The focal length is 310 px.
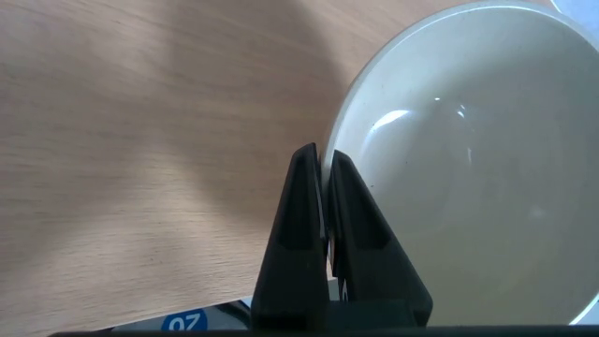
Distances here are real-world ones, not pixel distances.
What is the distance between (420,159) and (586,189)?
7.4 centimetres

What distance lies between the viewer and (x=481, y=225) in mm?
161

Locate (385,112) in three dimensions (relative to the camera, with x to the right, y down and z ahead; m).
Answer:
(0.042, -0.029, 0.148)

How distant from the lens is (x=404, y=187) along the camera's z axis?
16.2 cm

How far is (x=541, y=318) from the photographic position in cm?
13.3

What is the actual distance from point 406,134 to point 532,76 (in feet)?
0.193

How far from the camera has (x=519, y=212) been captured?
0.155 meters

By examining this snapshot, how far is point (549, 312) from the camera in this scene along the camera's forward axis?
0.437 feet

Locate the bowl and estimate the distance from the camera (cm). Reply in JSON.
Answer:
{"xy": [469, 168], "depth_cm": 16.3}

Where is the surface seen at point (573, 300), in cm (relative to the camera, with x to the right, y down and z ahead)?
(12.0, 5.6, 13.1)

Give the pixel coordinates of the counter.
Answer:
(139,139)

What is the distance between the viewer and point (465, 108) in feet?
0.507

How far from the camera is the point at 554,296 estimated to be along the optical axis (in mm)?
136

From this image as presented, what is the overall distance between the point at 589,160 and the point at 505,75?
0.179ft

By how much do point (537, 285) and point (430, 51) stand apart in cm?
12.0

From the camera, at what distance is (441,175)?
164 mm
